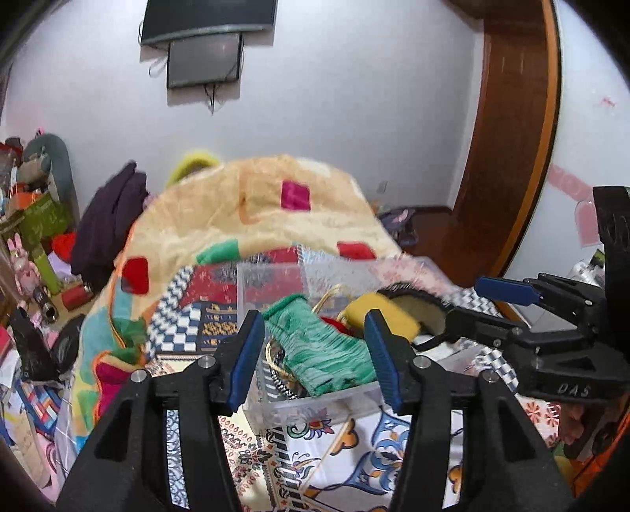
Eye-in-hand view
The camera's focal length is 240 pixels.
Which one's further back, pixel (x=501, y=235) or pixel (x=227, y=233)?
Answer:
pixel (x=501, y=235)
From where the camera sits, does pixel (x=445, y=115) lie nearer than pixel (x=255, y=331)?
Answer:
no
Is pixel (x=379, y=403) out past 8 centimeters from the camera?
Answer:
yes
Compare the depth of pixel (x=291, y=358) and pixel (x=154, y=169). Which is farther?
Answer:
pixel (x=154, y=169)
Tell me the distance between pixel (x=379, y=403) and pixel (x=291, y=358). Give it in centimeters.
Answer:
around 11 centimeters
